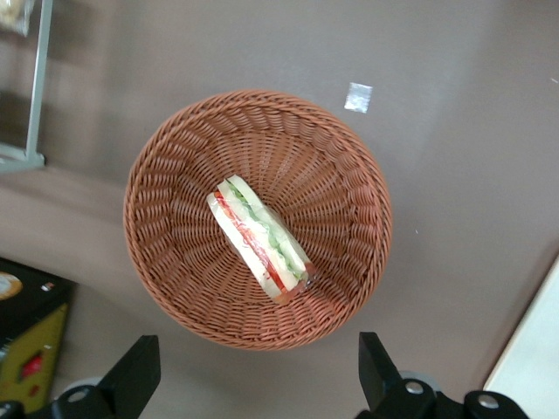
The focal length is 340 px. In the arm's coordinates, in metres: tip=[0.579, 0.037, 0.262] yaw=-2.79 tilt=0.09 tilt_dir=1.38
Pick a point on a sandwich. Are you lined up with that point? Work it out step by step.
Sandwich: pixel (258, 238)
Going straight down, the gripper lands at: (277, 222)
Error right in the image ≈ -0.018 m
Error up in the image ≈ -0.015 m
Image right, in the arm's axes = (cos(yaw), sin(yaw)) = (cos(-2.79), sin(-2.79)) = (-0.939, -0.344)
Image up, in the arm's axes = (-sin(yaw), cos(yaw)) = (0.344, -0.939)
Move = error right · image right + error up · image up = -0.018 · (-0.939, -0.344) + (-0.015) · (0.344, -0.939) = (0.012, 0.020) m
Target = tip + move = (0.579, 0.037) + (0.012, 0.020) = (0.591, 0.057) m
Length of the move = √(0.012² + 0.020²) = 0.023 m
Lined up (within 0.02 m)? 0.023 ≥ 0.02, so no
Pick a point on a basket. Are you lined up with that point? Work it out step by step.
Basket: pixel (175, 175)
Going straight down, the gripper lands at: (277, 222)
Error right in the image ≈ -0.125 m
Error up in the image ≈ 0.040 m
Image right, in the arm's axes = (cos(yaw), sin(yaw)) = (cos(-2.79), sin(-2.79)) = (-0.939, -0.344)
Image up, in the arm's axes = (-sin(yaw), cos(yaw)) = (0.344, -0.939)
Move = error right · image right + error up · image up = -0.125 · (-0.939, -0.344) + 0.040 · (0.344, -0.939) = (0.131, 0.005) m
Target = tip + move = (0.579, 0.037) + (0.131, 0.005) = (0.710, 0.042) m
Length of the move = √(0.131² + 0.005²) = 0.131 m
Lined up (within 0.02 m)? 0.131 ≥ 0.02, so no
